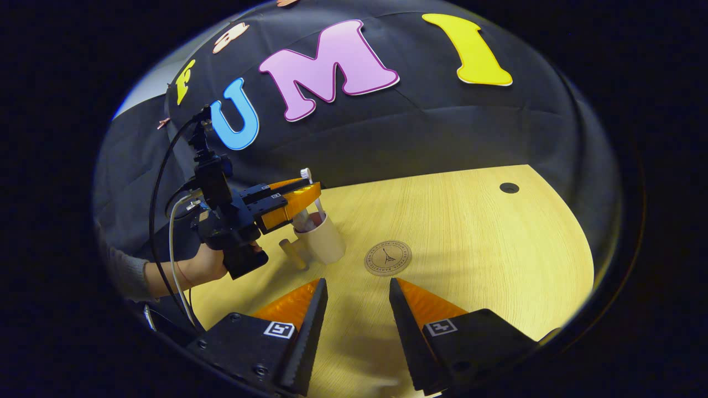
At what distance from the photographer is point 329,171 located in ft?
2.048

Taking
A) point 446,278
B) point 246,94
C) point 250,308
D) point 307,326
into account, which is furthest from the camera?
point 246,94

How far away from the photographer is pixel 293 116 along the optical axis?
473 mm

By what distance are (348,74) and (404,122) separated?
8.31 inches

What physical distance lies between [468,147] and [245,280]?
737 mm

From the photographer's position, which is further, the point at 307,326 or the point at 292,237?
the point at 292,237

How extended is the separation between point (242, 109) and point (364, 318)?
767 millimetres

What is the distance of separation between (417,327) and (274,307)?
94 mm

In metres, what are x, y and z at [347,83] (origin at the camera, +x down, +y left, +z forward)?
(-0.356, 0.018, 0.364)

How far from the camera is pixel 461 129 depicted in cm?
37.3

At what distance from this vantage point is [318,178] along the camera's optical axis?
666 mm

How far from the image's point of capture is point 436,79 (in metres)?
0.294

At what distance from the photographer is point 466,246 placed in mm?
249

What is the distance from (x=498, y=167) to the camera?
15.67 inches

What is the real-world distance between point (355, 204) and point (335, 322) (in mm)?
372

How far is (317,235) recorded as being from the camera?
30.6cm

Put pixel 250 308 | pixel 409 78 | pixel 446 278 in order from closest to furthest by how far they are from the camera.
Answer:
1. pixel 446 278
2. pixel 250 308
3. pixel 409 78

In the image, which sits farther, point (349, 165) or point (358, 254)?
point (349, 165)

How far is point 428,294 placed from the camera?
0.364 feet

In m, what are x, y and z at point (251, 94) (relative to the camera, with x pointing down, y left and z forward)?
(-0.428, 0.351, 0.422)

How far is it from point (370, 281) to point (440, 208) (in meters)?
0.232

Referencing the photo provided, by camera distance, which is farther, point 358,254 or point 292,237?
point 292,237

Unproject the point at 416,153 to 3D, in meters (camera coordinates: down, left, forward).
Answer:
(-0.168, -0.179, 0.479)
